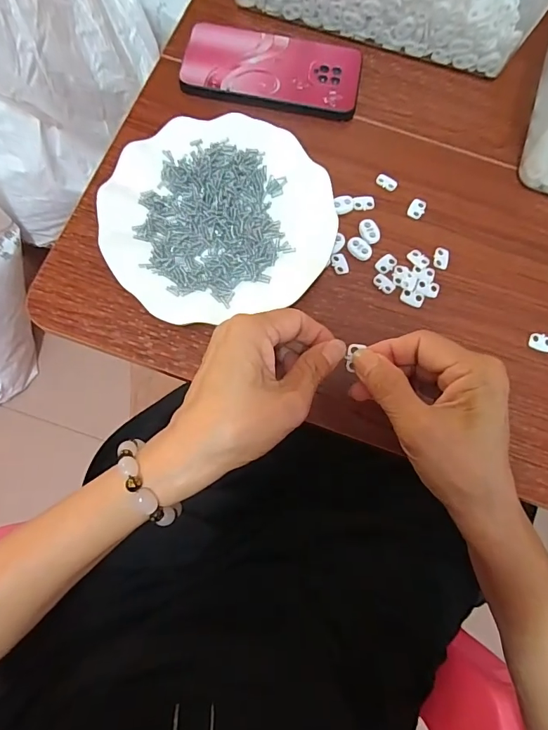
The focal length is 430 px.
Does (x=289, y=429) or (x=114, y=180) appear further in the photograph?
(x=114, y=180)

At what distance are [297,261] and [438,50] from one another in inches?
10.41

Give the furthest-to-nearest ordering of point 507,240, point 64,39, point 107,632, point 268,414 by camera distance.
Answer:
point 64,39 > point 507,240 > point 107,632 > point 268,414

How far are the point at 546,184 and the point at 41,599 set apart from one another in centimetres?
49.5

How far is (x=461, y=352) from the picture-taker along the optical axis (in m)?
0.244

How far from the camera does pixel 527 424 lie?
333 millimetres

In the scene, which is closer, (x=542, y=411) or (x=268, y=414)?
(x=268, y=414)

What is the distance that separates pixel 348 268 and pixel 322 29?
26.3 cm

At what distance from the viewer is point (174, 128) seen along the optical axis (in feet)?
1.191

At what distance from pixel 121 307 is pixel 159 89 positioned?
0.215 metres

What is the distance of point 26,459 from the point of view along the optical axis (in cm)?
87.4

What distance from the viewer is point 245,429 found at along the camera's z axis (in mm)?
230

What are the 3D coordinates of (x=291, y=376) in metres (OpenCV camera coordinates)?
(0.011, 0.007, 0.252)

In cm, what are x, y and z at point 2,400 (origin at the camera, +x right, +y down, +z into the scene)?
(-51.1, 6.7, 80.0)

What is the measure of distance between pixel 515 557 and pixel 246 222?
29.7 centimetres

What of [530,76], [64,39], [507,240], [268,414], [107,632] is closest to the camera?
[268,414]

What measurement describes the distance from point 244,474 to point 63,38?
23.30 inches

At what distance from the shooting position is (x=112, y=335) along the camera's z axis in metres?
0.338

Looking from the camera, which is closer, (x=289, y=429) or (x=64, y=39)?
(x=289, y=429)

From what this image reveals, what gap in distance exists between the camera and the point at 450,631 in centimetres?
40.2

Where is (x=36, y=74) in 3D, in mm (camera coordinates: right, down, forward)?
(-301, -369, 540)

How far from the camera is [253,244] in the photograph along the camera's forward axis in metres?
0.347

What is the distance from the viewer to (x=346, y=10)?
0.399m
